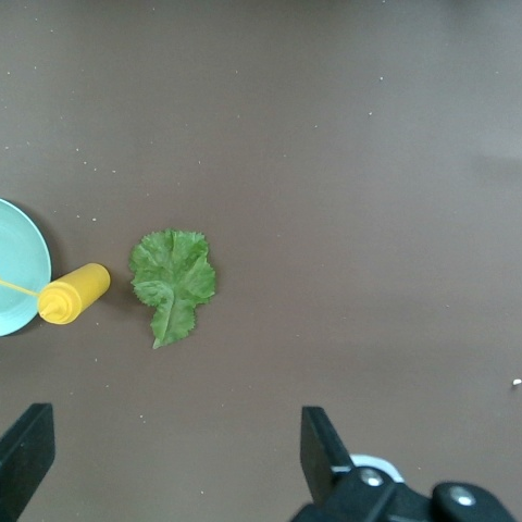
Q: Estimate how far from the lens the lettuce leaf is. In centimeters, please.
A: 57.6 centimetres or so.
Q: Ignore everything else; how wide is the lettuce leaf, in centimeters?
A: I'd put it at 11.0 centimetres.
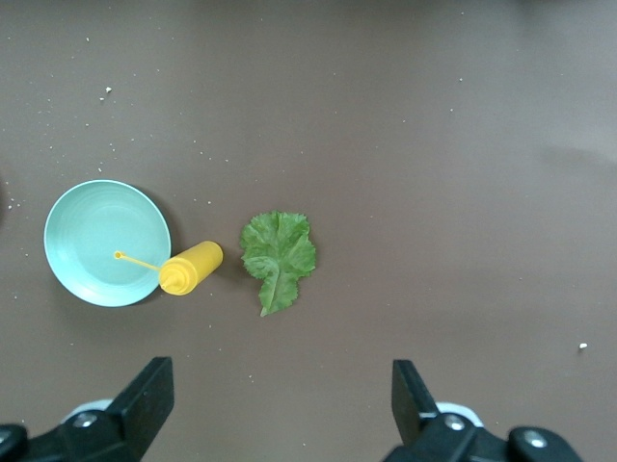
Q: Estimate how far from the lens the lettuce leaf is. In centimeters, please.
A: 57.9 centimetres or so.
